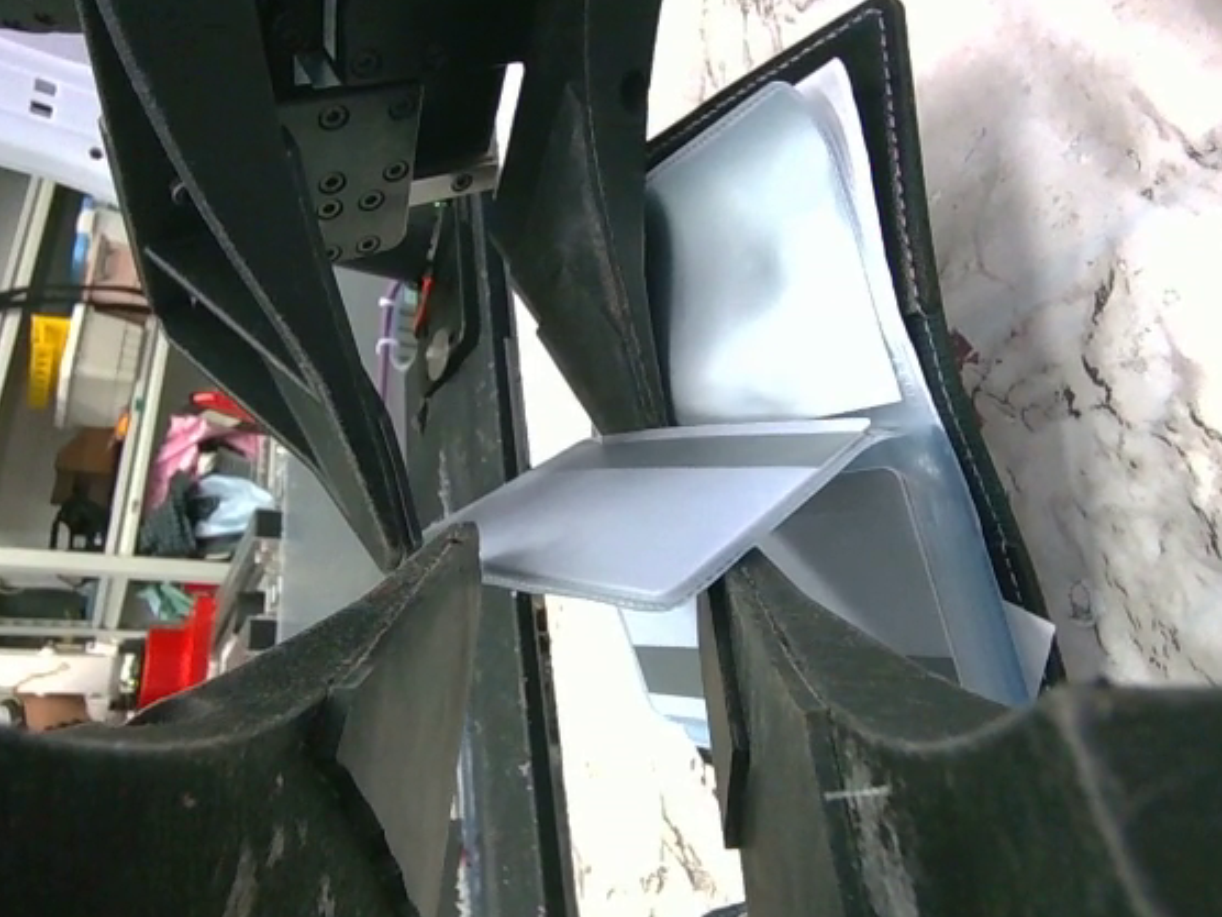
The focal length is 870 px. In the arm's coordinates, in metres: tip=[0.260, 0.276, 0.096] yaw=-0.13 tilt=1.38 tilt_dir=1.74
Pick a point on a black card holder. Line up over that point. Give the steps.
Black card holder: at (867, 40)
Where the gripper would land: (597, 545)
Gap right in the picture ≈ 0.053 m
Gap up in the picture ≈ 0.081 m
Picture right, in the arm's axes = (cos(yaw), sin(yaw)) = (cos(-0.13), sin(-0.13)) = (0.992, -0.130)
Picture up, in the arm's axes = (-sin(yaw), cos(yaw)) = (0.130, 0.992)
Move = gap right × picture right + gap up × picture up = 0.053 × (0.992, -0.130) + 0.081 × (0.130, 0.992) = (0.063, 0.073) m
New position = tip + move = (0.260, 0.276) + (0.063, 0.073) = (0.323, 0.349) m
Distance to move = √(0.063² + 0.073²) = 0.096 m
Lined up to begin with (within 0.02 m)? 0.096 ≥ 0.02, so no
